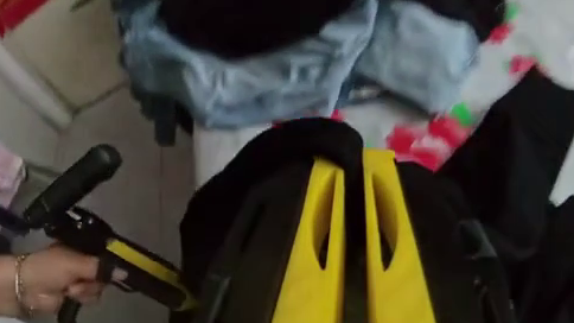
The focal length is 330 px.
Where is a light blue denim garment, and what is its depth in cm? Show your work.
Location: (419, 54)
Edge pixels: (372, 37), (466, 75)
Span in pixels = √((466 - 372)² + (75 - 37)²) = 101 px
Physical span ≈ 19.1 cm
Distance from the camera = focal length × physical span / span in pixels = 330 × 19.1 / 101 = 62.4 cm
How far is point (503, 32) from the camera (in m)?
0.691
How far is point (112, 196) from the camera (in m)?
1.802
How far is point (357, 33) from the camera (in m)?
0.601
